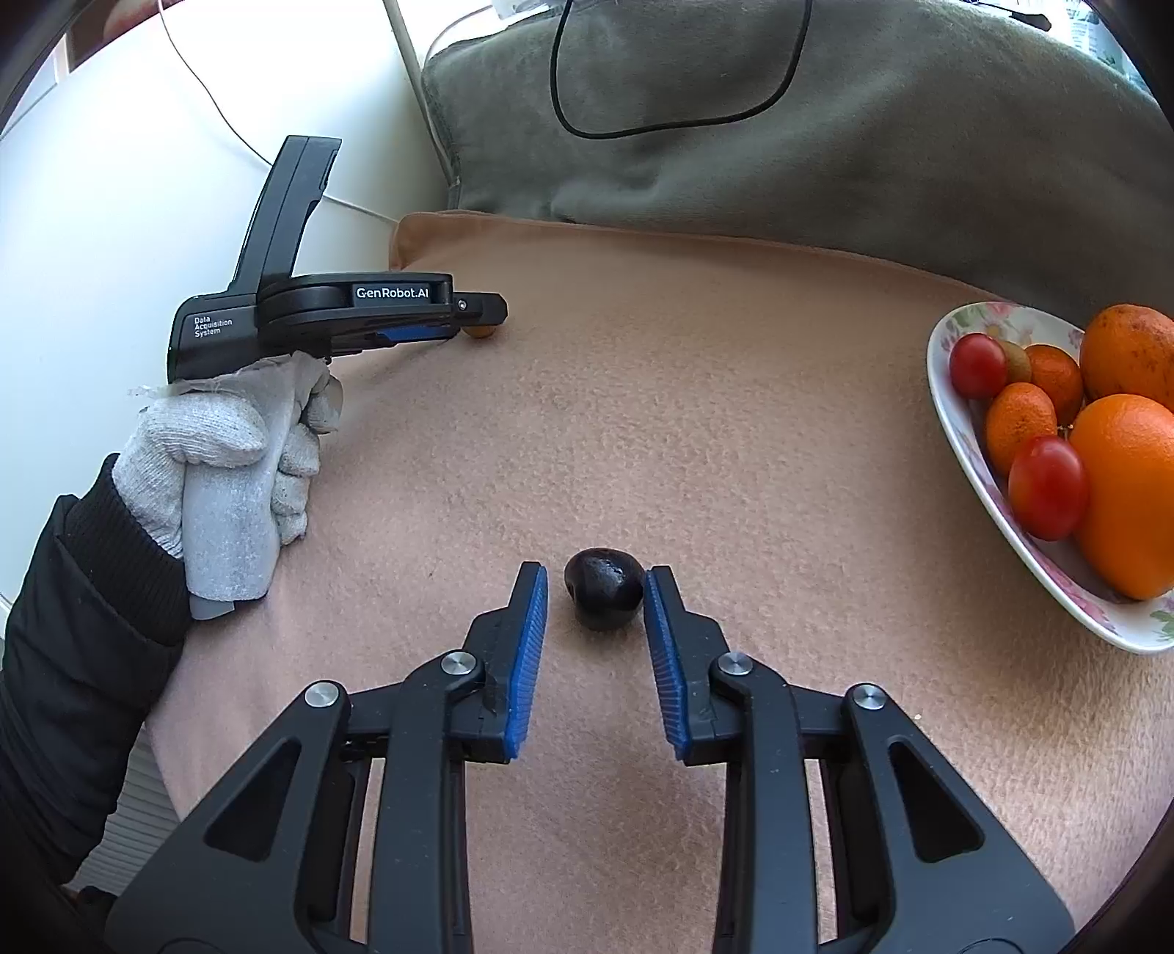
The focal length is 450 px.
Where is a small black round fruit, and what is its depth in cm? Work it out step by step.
Location: (605, 581)
Edge pixels: (603, 548), (603, 630)
Size in the image = 630 − 548 = 82 px
Real size ≈ 2.4 cm
Depth = focal length × real size ÷ size in the image = 450 × 2.4 ÷ 82 = 13.2 cm
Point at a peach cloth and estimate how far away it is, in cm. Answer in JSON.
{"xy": [719, 409], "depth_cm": 17.9}
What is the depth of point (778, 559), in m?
0.132
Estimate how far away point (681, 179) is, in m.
0.240
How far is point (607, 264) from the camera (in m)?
0.284
